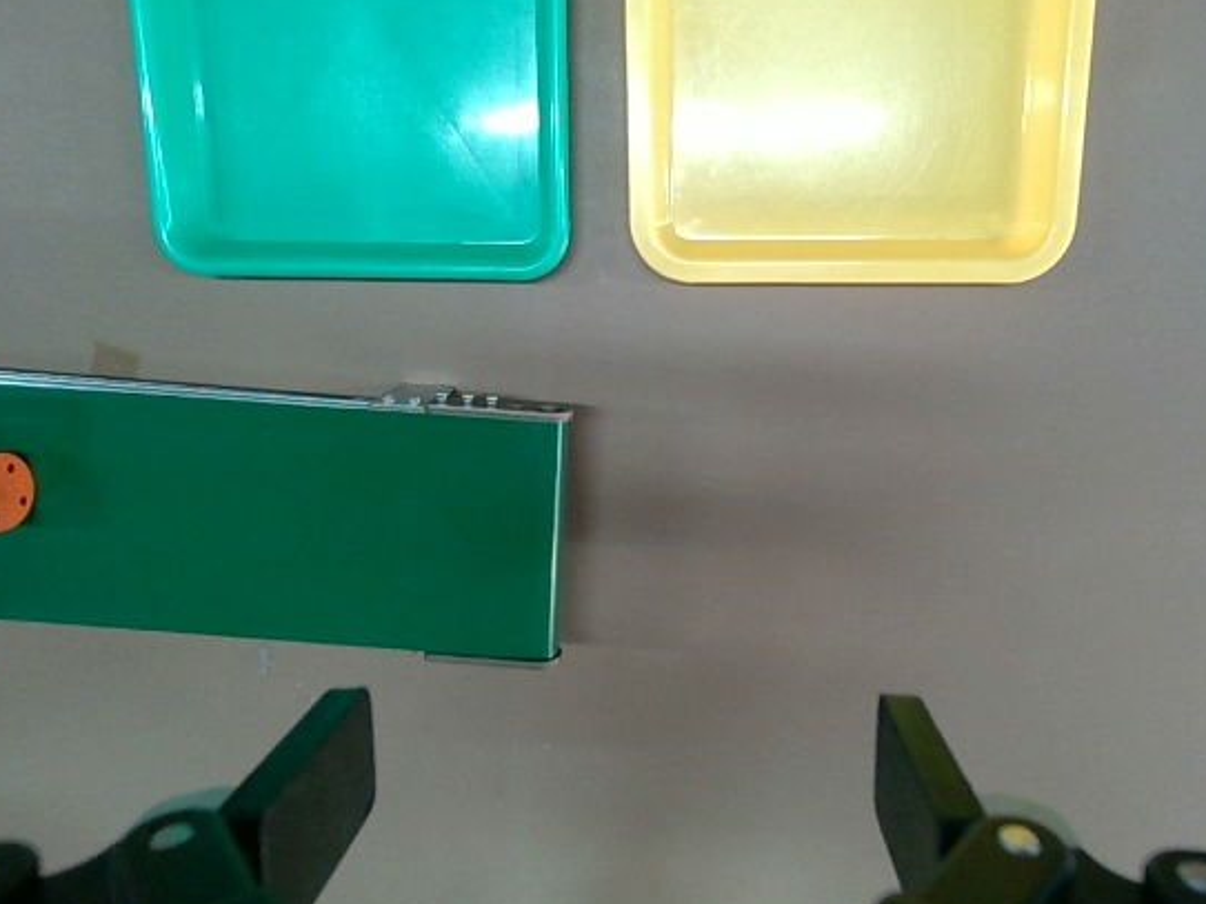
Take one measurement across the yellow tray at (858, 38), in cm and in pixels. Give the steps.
Physical span ≈ 26.5 cm
Edge pixels: (629, 75), (1087, 75)
Span in pixels = 1087 - 629 = 458 px
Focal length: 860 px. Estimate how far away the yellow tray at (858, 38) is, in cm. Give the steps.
Depth = focal length × physical span / span in pixels = 860 × 26.5 / 458 = 49.8 cm
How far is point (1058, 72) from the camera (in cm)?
49.9
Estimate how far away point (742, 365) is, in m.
0.55
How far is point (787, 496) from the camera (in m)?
0.57
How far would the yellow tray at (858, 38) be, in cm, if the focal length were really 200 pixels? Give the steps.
Depth = focal length × physical span / span in pixels = 200 × 26.5 / 458 = 11.6 cm
